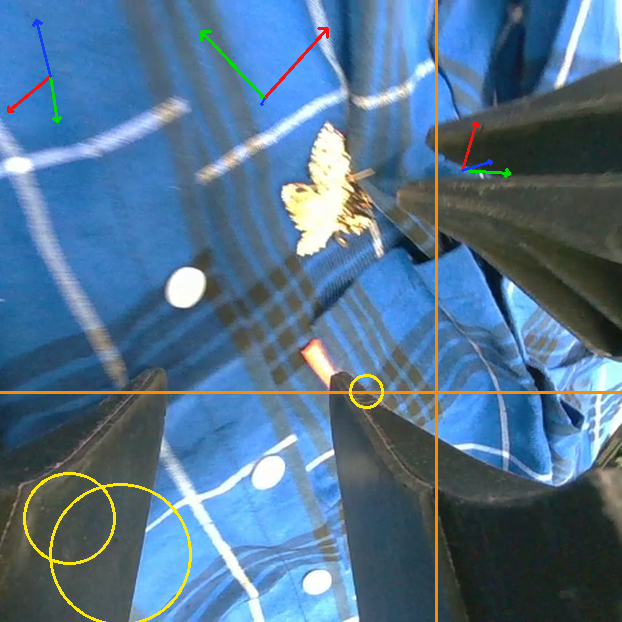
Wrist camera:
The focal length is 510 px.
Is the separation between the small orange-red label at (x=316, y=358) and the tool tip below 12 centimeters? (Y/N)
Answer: Y
